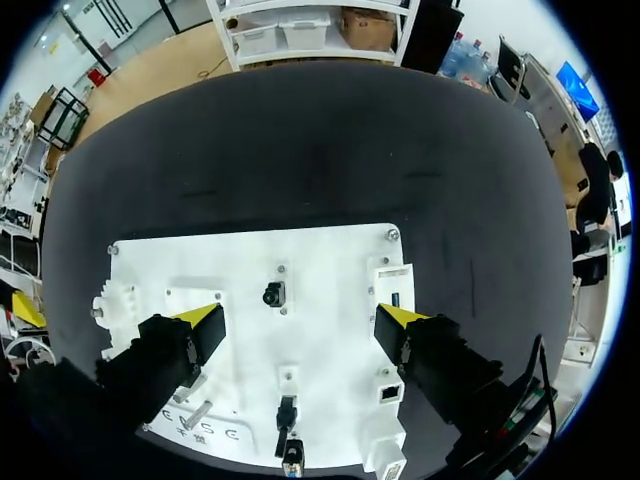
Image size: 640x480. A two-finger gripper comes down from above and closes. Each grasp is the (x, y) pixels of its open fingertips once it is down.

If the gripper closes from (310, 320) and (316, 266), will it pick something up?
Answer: No

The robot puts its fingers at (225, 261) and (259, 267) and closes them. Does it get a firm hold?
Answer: No

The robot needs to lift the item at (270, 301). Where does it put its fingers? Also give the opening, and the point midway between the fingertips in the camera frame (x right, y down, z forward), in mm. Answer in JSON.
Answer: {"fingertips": [[255, 290], [300, 294]], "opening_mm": 33, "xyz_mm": [-21, 41, 143]}

